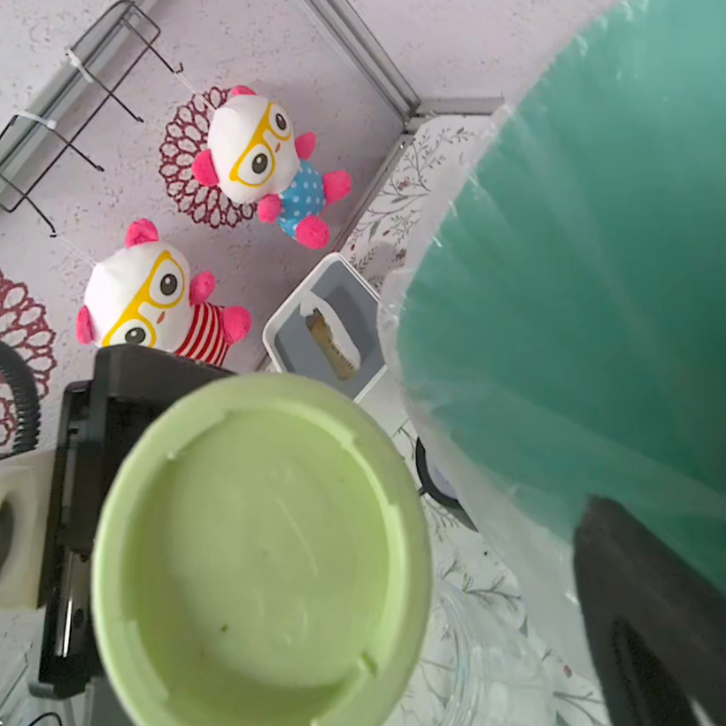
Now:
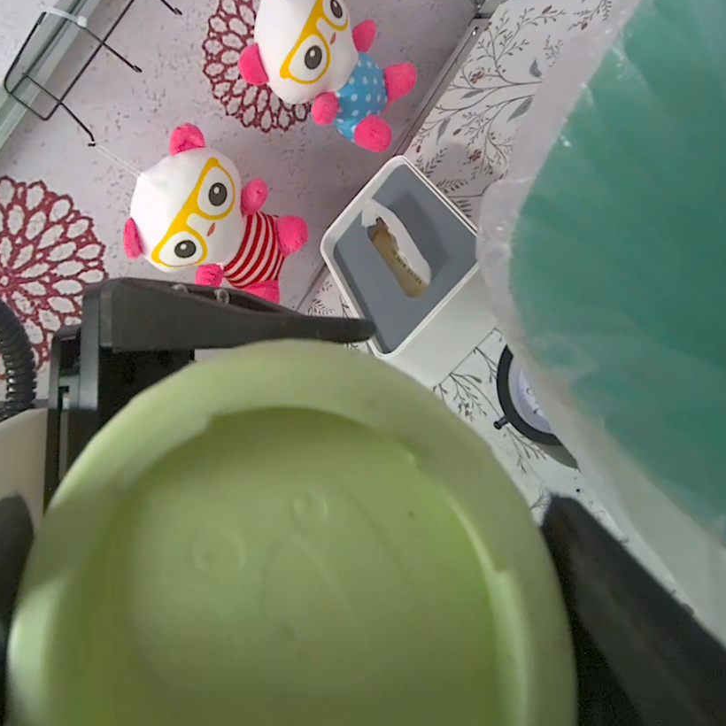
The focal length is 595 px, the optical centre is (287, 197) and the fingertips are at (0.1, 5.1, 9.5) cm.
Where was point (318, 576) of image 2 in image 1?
[283, 516]
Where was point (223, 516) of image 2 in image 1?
[226, 479]
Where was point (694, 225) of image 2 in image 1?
[540, 307]
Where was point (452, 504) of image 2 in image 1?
[365, 467]
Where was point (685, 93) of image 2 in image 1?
[524, 211]
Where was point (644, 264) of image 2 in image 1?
[501, 335]
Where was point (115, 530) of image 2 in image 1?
[159, 487]
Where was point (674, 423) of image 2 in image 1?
[520, 450]
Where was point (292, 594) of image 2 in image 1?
[268, 529]
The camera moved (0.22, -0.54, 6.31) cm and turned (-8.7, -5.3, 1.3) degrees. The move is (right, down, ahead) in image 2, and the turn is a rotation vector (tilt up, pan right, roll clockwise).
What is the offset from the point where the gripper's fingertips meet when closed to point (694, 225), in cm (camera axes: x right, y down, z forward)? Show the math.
Match in image 1: (540, 307)
Lens distortion: small
With the camera's turn undone = (540, 307) rotated by (8.7, 5.3, -1.3) degrees = (605, 212)
Parallax in x = 605 - 694 = -89 px
Pixels from centre = 605 - 287 = 318 px
Depth = (focal length · move right - pixels from centre · move ahead) / parallax = (595 · 0.22 - 318 · 6.31) / (-89) = (130.9 - 2006.58) / (-89) = -1875.68 / (-89) = 21.1 cm
Right of the camera = (x - centre x) · depth / focal length = (694 - 287) · 21.1 / 595 = 14.4 cm
Down from the camera = (y - centre y) · depth / focal length = (225 - 197) · 21.1 / 595 = 1.0 cm
From the fingertips = (right, down, depth) - fingertips = (14.4, 1.0, 21.1) - (0.1, 5.1, 9.5) = (14.3, -4.1, 11.6) cm
Would closing now pinch that exact spot? no
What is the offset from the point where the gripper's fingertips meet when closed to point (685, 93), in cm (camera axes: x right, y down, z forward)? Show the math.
Match in image 1: (524, 211)
Lens distortion: small
With the camera's turn undone = (524, 211) rotated by (8.7, 5.3, -1.3) degrees = (592, 112)
Parallax in x = 592 - 685 = -93 px
Pixels from centre = 592 - 287 = 305 px
Depth = (focal length · move right - pixels from centre · move ahead) / parallax = (595 · 0.22 - 305 · 6.31) / (-93) = (130.9 - 1924.55) / (-93) = -1793.65 / (-93) = 19.3 cm
Right of the camera ≈ 13.0 cm
Down from the camera ≈ -3.1 cm
From the fingertips = (right, down, depth) - fingertips = (13.0, -3.1, 19.3) - (0.1, 5.1, 9.5) = (12.9, -8.2, 9.8) cm
Would closing now pinch that exact spot? no
